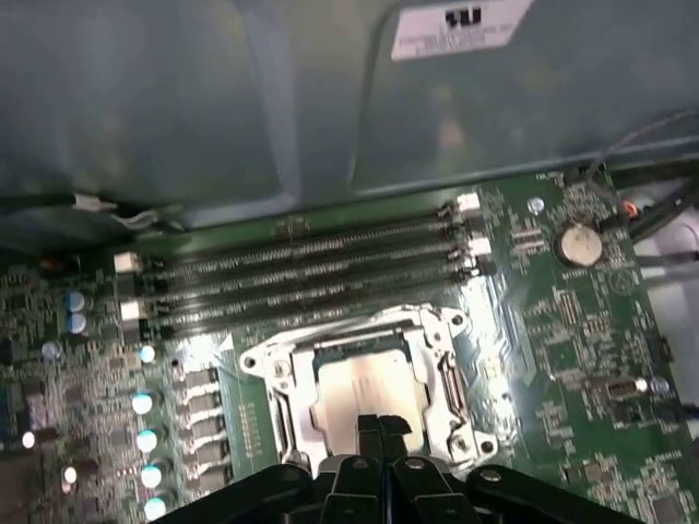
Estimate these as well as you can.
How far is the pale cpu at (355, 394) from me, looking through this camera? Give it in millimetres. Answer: 181
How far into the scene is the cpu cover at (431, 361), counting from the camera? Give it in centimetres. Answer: 18.8
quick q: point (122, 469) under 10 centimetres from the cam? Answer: No
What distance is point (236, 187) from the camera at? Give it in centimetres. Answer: 17.2
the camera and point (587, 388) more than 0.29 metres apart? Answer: No
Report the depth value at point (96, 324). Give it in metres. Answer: 0.186
